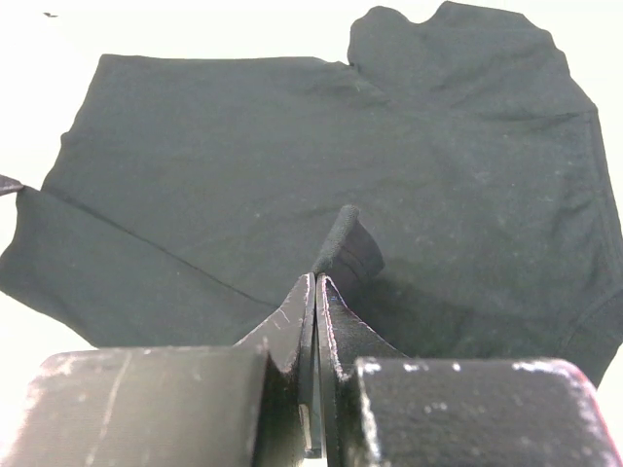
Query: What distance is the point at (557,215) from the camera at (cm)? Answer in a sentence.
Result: That's 28.8 centimeters.
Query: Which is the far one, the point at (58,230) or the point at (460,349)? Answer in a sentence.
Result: The point at (58,230) is further.
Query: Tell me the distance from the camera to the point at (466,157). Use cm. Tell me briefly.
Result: Somewhere near 32.6 centimeters.
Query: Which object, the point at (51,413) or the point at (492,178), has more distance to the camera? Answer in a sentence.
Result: The point at (492,178), it's more distant.
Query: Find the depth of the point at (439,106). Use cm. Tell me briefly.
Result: Looks like 34.9 centimeters.
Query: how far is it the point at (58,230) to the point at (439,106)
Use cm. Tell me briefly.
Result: Roughly 47.3 centimeters.
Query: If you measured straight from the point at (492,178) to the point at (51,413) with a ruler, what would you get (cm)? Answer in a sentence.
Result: They're about 33.3 centimeters apart.
